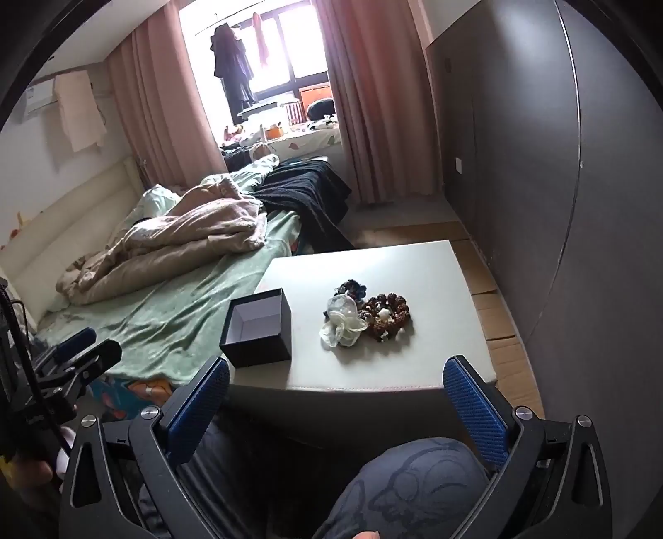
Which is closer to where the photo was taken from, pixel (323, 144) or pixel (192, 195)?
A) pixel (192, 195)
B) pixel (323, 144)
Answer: A)
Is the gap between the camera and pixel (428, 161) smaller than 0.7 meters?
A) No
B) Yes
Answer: A)
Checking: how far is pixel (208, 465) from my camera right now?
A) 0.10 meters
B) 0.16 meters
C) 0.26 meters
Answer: C)
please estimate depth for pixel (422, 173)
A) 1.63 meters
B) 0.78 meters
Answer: A)
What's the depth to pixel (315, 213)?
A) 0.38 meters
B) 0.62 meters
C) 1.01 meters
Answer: C)
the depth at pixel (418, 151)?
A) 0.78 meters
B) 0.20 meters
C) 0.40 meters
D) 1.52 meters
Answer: D)
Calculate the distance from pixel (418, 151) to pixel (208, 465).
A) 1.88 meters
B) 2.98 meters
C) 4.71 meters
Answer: A)
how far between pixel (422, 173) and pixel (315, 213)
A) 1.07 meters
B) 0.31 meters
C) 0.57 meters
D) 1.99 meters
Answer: A)
